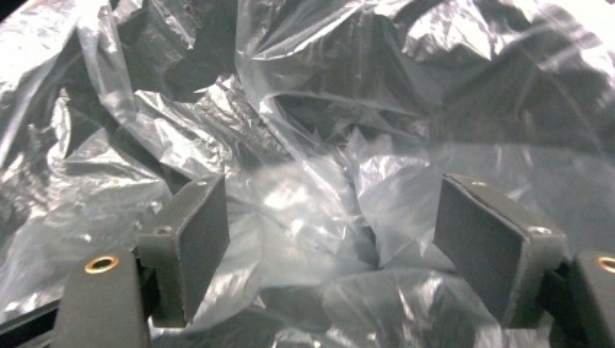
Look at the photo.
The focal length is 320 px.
Need the farther of the surface at column 168, row 254 and the surface at column 211, row 23 from the camera. The surface at column 211, row 23
Need the farther of the surface at column 475, row 232 and the surface at column 209, row 38 from the camera. The surface at column 209, row 38
Need the farther of the surface at column 473, row 253 and the surface at column 269, row 28 from the camera. The surface at column 269, row 28
Is the gap between the camera and the surface at column 492, row 284 smaller than 3.5 centimetres? Return a boolean. False
